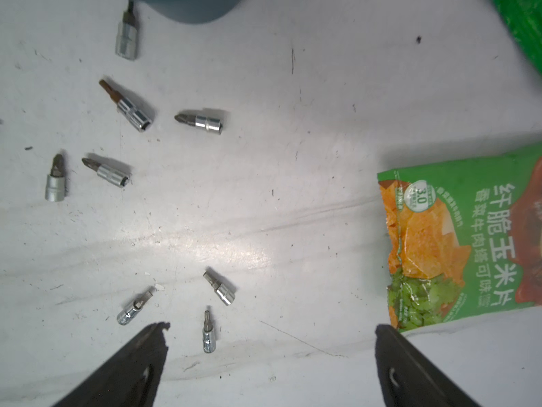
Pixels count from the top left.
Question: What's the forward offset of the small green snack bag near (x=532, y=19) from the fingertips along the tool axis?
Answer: 11.4 centimeters

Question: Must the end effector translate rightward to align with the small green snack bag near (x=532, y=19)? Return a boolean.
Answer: true

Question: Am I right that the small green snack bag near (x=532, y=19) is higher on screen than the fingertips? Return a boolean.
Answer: true

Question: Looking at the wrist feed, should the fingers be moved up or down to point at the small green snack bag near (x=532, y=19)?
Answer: up

